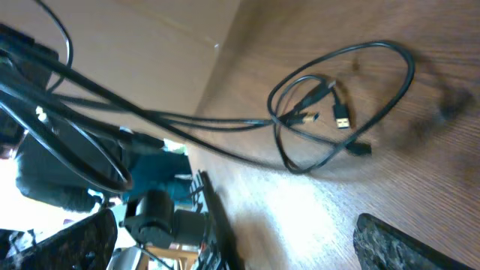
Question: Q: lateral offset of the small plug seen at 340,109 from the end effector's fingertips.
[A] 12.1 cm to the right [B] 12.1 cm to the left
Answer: [A] 12.1 cm to the right

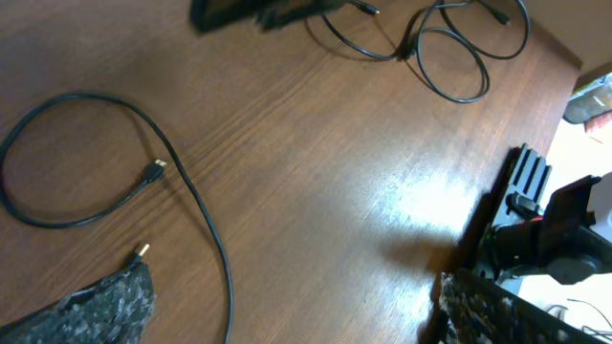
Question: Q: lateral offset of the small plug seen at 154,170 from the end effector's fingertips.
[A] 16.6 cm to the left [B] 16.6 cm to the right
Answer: [A] 16.6 cm to the left

